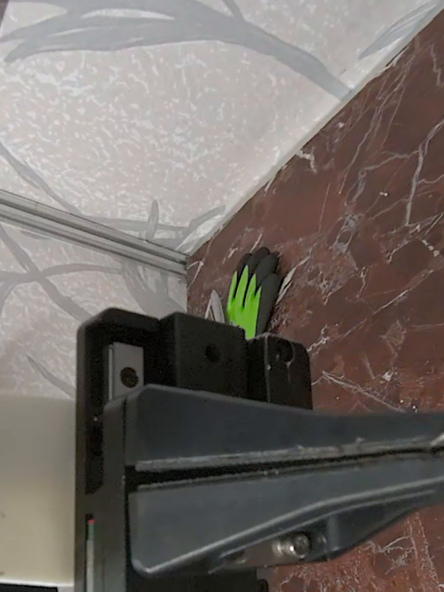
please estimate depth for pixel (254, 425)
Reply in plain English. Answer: Roughly 116 mm.
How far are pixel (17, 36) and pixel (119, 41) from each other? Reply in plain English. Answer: Roughly 107 mm in a straight line.
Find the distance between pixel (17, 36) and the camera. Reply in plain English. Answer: Maybe 709 mm.
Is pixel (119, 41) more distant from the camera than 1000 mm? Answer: No.
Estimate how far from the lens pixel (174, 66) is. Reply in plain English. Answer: The depth is 745 mm.
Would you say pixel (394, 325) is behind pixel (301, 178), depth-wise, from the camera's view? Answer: No.
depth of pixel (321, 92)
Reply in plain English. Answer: Its depth is about 773 mm.
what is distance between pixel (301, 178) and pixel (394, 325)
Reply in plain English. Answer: ~285 mm
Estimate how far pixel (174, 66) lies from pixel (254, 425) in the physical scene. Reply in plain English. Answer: roughly 694 mm
